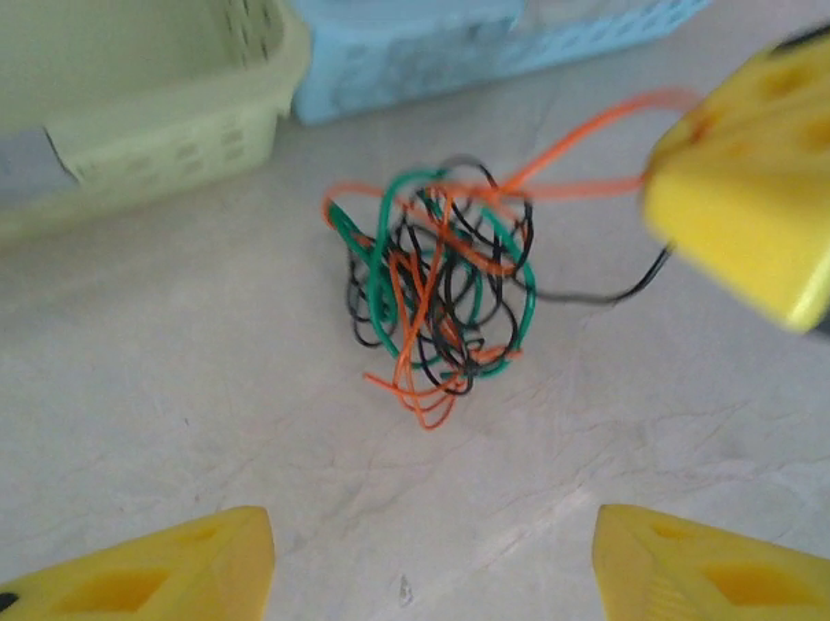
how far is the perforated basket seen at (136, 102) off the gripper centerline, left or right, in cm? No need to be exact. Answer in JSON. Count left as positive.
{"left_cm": 7}

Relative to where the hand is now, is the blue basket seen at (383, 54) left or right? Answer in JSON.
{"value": "left"}

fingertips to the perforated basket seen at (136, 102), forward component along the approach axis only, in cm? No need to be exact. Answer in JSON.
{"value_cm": 7}

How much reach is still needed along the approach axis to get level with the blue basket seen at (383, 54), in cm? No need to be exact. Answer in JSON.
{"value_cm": 12}

